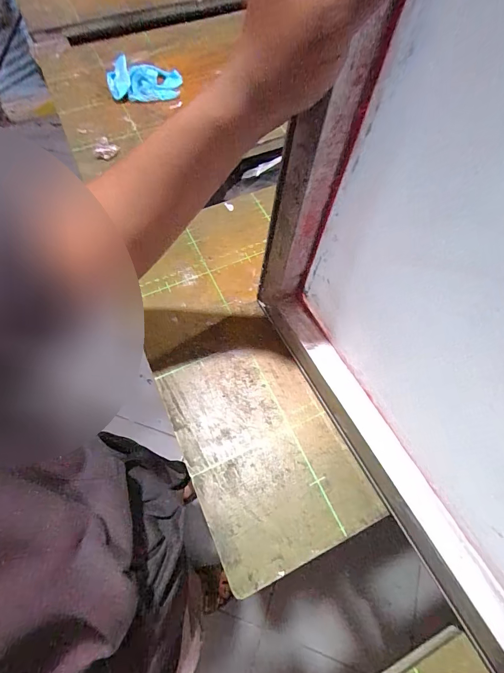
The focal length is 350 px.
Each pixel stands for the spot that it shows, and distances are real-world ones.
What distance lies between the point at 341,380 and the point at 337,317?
5.8cm

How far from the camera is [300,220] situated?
253 mm

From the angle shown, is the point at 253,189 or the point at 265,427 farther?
the point at 253,189

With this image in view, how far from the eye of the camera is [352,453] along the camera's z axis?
305 millimetres

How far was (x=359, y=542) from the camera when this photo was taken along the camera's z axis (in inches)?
40.10

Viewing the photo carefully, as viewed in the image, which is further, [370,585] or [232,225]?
[370,585]

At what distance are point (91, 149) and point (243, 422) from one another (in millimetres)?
446

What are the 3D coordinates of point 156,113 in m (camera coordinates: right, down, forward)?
(-0.158, -0.367, 0.568)

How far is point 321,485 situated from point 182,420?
138 mm

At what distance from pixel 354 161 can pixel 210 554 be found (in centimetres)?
116.4

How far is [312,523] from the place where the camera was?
286mm

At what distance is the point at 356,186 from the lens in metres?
0.226

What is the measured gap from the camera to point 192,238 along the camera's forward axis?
42.6 cm

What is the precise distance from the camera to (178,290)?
15.50 inches

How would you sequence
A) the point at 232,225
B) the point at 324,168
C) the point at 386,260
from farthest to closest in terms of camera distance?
the point at 232,225, the point at 386,260, the point at 324,168

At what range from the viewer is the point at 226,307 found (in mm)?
383

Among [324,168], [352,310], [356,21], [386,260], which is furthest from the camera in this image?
[352,310]

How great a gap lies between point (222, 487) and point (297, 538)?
0.073m

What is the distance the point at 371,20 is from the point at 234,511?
32.6cm

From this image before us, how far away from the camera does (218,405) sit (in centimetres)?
33.2

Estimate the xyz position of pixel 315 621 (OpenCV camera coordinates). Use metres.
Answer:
(0.173, 0.774, 0.938)

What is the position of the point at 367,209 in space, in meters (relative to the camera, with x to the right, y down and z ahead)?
(0.079, -0.088, 0.238)

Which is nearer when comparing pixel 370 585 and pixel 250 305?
pixel 250 305
